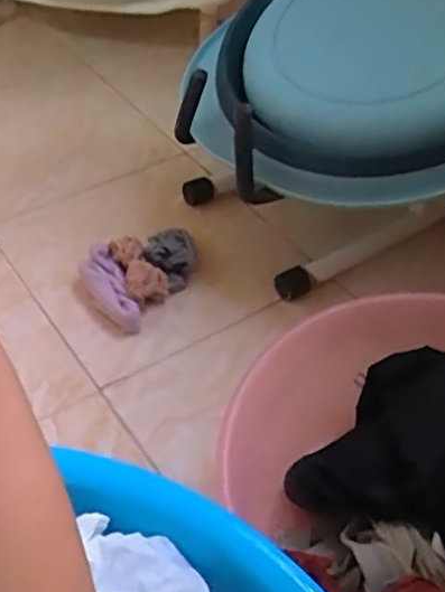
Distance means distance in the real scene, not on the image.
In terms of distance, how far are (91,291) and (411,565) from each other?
1.393ft

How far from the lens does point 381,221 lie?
2.881ft

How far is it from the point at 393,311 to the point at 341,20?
1.584 feet

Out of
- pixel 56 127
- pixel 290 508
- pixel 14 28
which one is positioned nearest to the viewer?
pixel 290 508

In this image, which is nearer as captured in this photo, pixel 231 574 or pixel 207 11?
pixel 231 574

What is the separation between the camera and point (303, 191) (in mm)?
655

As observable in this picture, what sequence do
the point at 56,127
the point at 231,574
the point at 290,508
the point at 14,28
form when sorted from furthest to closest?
the point at 14,28 → the point at 56,127 → the point at 290,508 → the point at 231,574

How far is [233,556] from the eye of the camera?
1.223 ft

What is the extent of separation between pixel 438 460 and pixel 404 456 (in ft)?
0.089

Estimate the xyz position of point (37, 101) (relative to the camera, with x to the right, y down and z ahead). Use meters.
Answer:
(-0.296, -0.311, 1.073)

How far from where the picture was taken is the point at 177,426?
0.624 metres

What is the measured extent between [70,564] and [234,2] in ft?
3.270

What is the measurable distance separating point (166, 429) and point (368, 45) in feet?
1.865

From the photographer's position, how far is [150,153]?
0.929 metres

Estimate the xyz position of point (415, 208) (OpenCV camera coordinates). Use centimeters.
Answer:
(24.8, -11.3, 87.3)

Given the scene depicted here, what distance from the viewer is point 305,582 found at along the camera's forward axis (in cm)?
36.3

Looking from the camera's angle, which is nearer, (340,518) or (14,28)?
(340,518)

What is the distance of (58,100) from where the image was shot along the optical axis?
1.071 meters

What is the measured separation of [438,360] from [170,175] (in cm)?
45.7

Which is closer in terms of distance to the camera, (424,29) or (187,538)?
(187,538)

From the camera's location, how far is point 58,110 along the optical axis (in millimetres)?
1054

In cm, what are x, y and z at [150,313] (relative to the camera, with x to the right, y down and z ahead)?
(-7.8, 2.0, 73.2)

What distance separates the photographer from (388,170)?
61.9 cm
